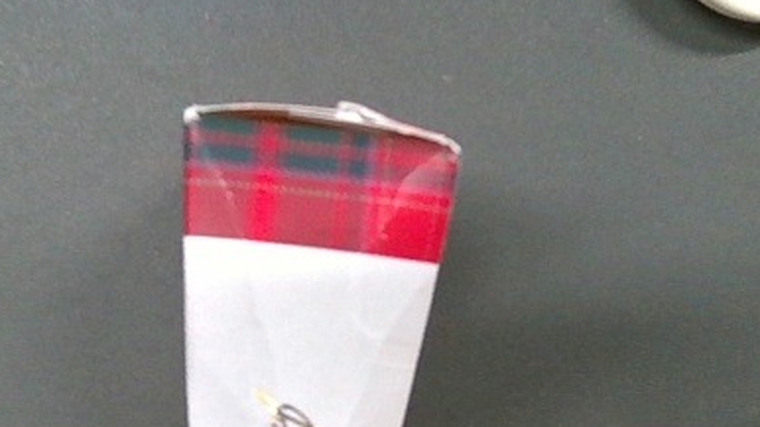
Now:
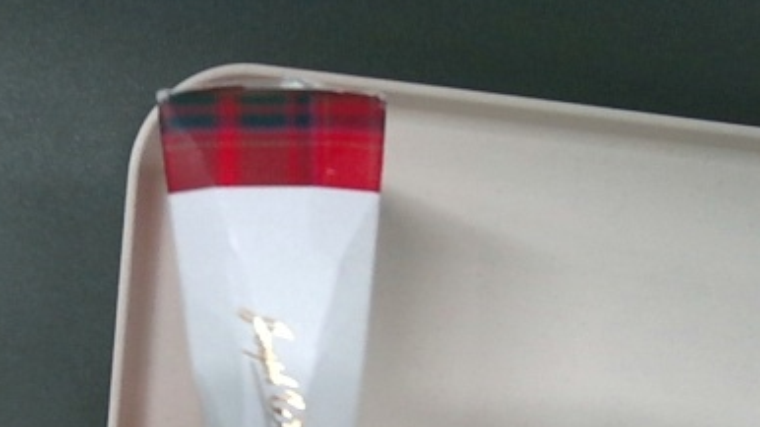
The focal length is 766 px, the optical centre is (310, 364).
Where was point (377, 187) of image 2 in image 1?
moved
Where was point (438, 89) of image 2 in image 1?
out of view
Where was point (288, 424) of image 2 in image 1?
moved
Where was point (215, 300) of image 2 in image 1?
moved
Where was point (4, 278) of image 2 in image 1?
out of view
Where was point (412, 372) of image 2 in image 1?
out of view
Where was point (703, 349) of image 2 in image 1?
out of view
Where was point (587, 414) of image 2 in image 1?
out of view
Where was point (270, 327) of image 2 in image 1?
moved
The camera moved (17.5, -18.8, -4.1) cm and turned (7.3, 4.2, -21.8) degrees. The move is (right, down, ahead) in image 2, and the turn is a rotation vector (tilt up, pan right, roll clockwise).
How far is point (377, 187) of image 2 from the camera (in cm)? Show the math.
Match in image 1: it moved, so can't triangulate
Estimated depth ≈ 13.8 cm
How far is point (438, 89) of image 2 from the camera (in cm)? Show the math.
Match in image 1: out of view, so can't triangulate
Estimated depth ≈ 22.9 cm
